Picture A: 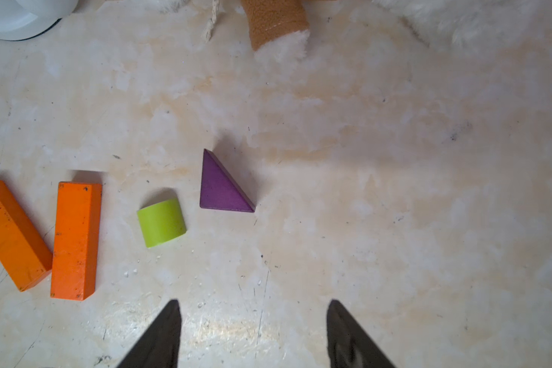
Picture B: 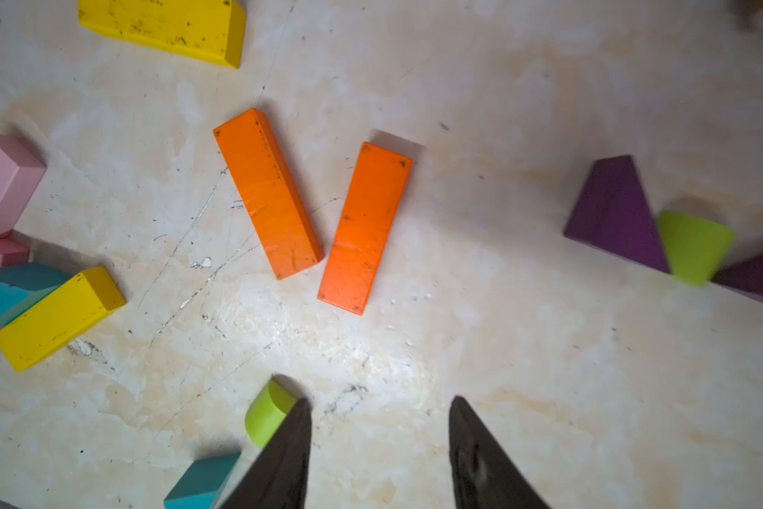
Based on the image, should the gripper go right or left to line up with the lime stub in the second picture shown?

right

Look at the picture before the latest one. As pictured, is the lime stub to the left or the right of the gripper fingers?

left

